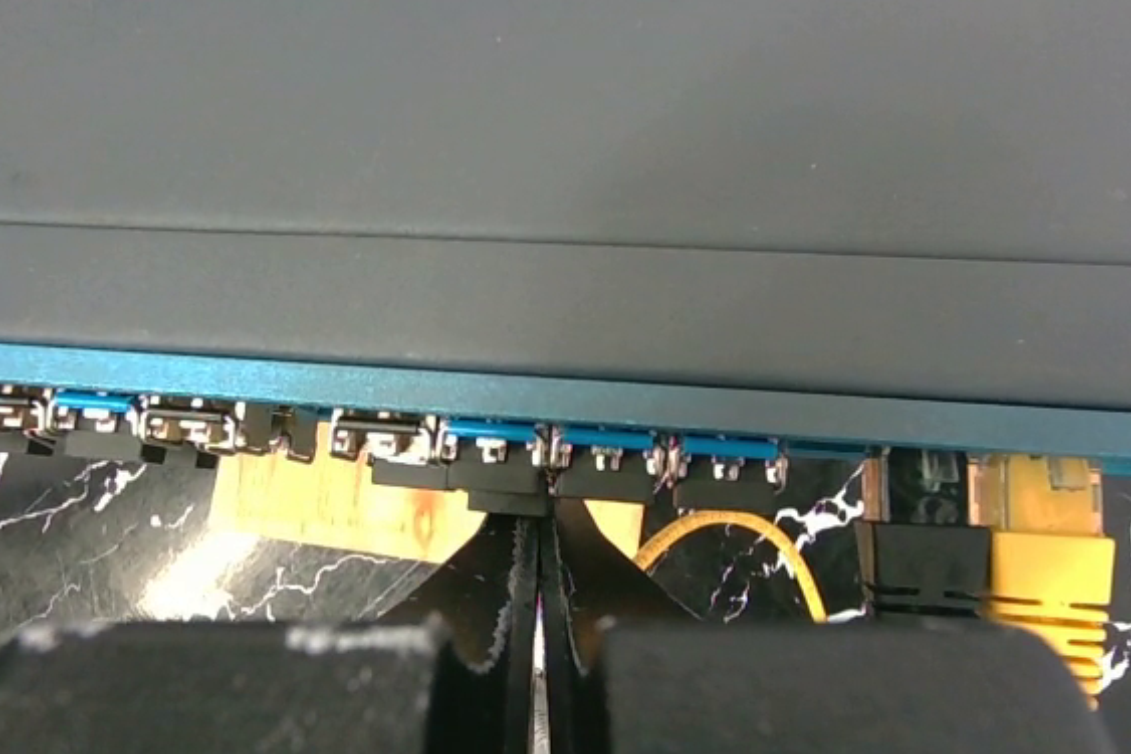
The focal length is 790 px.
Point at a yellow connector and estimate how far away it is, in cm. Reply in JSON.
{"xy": [1037, 503], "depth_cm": 9.3}
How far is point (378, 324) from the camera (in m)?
0.095
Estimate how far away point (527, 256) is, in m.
0.094
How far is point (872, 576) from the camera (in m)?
0.096
